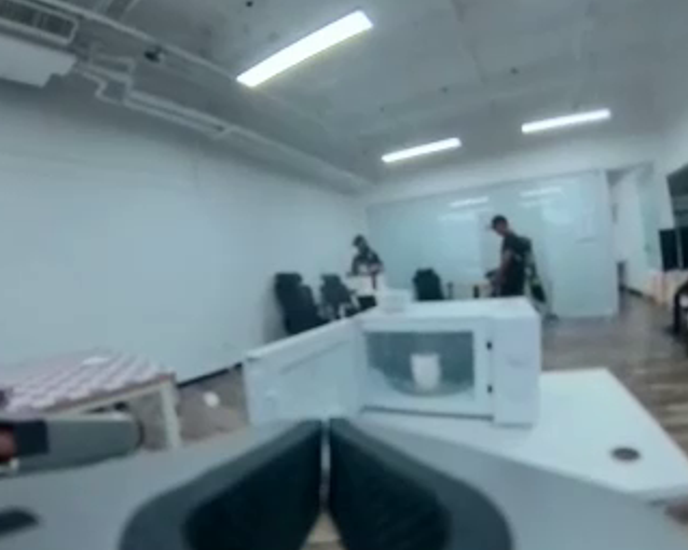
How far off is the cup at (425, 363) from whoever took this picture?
Approx. 0.81 meters.

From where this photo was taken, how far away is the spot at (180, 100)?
Approx. 3.09 meters.

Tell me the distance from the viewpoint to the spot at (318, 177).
Approx. 5.51 meters.

